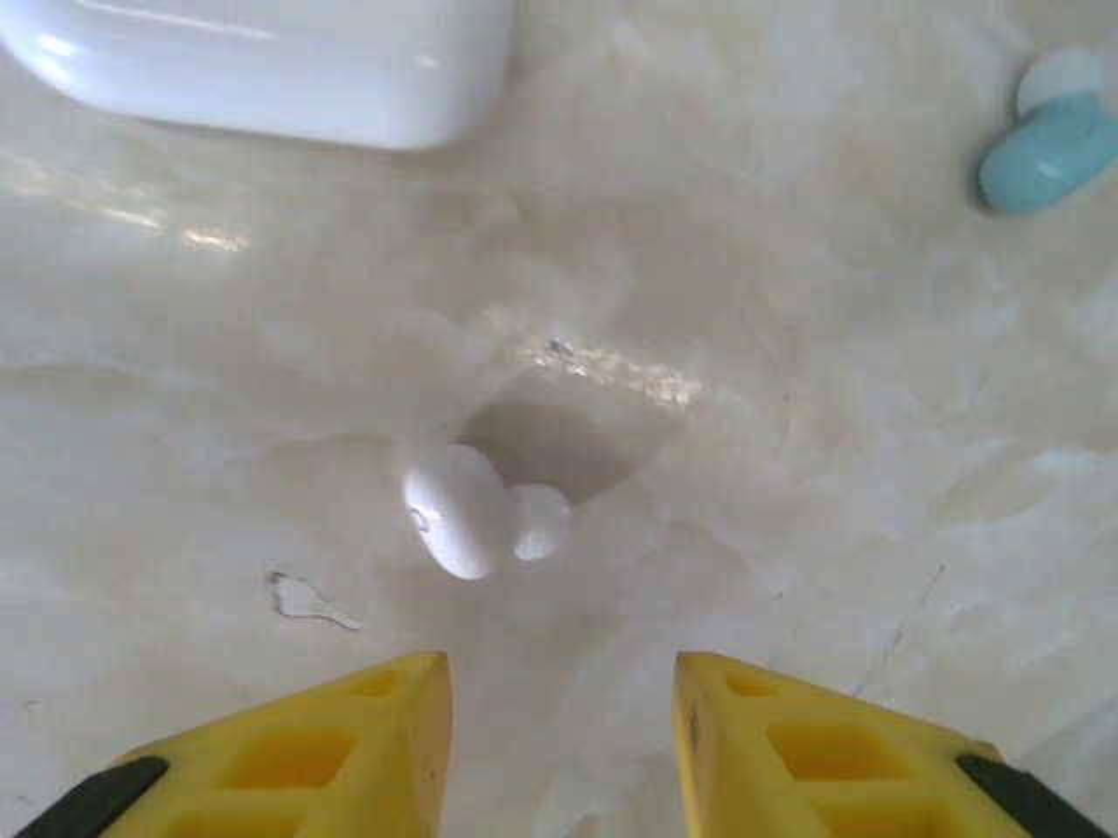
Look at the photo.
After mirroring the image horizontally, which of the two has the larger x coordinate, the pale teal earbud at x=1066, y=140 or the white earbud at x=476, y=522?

The white earbud

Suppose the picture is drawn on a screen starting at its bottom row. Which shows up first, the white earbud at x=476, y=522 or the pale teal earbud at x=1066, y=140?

The white earbud

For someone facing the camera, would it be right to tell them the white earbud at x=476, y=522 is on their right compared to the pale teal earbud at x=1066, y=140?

Yes

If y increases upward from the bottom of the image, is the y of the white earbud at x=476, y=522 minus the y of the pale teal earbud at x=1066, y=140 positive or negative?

Negative

